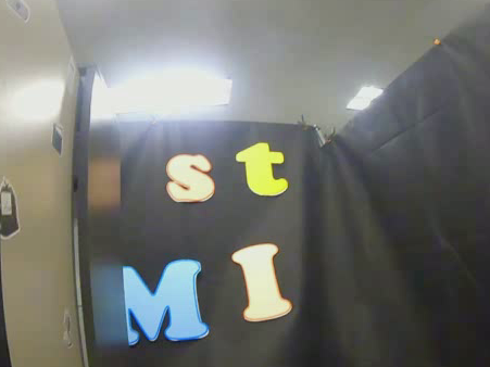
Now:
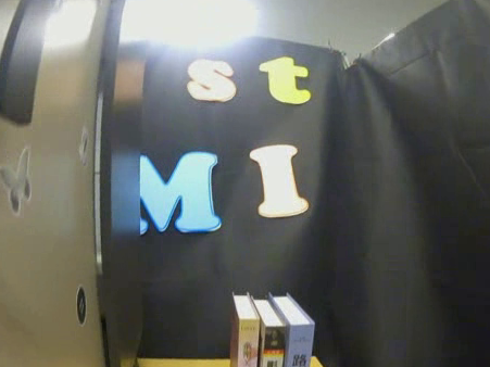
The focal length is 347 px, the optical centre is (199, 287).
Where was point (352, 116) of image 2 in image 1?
[331, 201]
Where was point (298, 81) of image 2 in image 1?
[274, 169]
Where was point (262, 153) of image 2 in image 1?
[244, 255]
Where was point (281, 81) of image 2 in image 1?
[258, 171]
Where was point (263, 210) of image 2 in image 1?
[248, 314]
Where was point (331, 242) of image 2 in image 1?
[317, 339]
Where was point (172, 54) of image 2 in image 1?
[149, 152]
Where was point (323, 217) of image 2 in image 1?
[307, 314]
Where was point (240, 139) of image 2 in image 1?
[222, 241]
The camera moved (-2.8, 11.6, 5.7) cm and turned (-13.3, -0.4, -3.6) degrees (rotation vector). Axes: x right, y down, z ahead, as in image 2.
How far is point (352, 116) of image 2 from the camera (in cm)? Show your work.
Same point in image 1: (331, 201)
Lens distortion: too large to triangulate
Depth ≈ 101.5 cm
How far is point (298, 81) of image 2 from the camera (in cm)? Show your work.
Same point in image 1: (274, 169)
Lens distortion: too large to triangulate
Depth ≈ 109.7 cm
